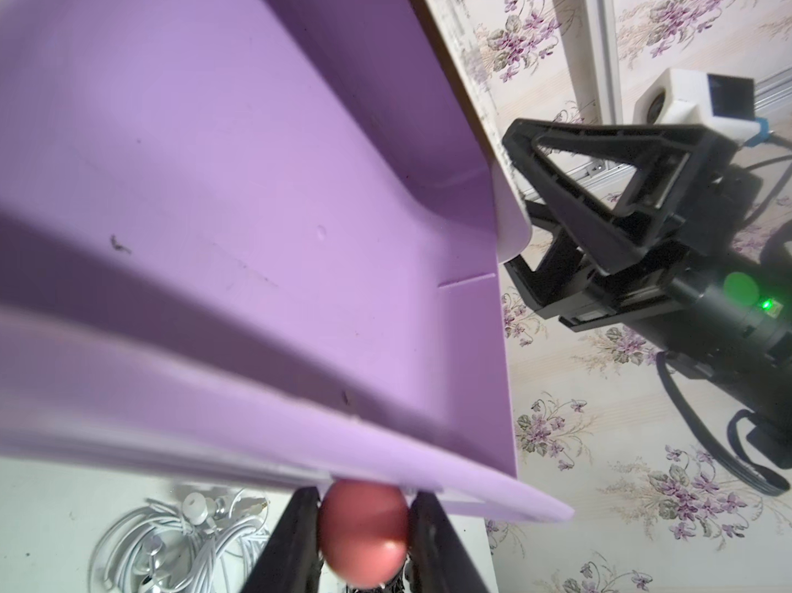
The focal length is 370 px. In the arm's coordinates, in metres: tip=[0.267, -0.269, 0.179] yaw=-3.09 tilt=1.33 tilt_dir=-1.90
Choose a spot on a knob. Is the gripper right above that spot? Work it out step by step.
Knob: at (361, 539)
Where the gripper would land: (365, 504)
Error right in the picture ≈ -0.006 m
Error up in the picture ≈ -0.009 m
Picture right, in the arm's axes = (cos(yaw), sin(yaw)) = (cos(-3.09), sin(-3.09)) = (-0.999, -0.052)
Picture up, in the arm's axes = (-sin(yaw), cos(yaw)) = (0.052, -0.999)
Move = error right × picture right + error up × picture up = -0.006 × (-0.999, -0.052) + (-0.009) × (0.052, -0.999) = (0.006, 0.009) m
Target = tip + move = (0.267, -0.269) + (0.006, 0.009) = (0.273, -0.260) m
Length of the move = √(0.006² + 0.009²) = 0.011 m
Lined up (within 0.02 m)? 0.011 < 0.02, so yes
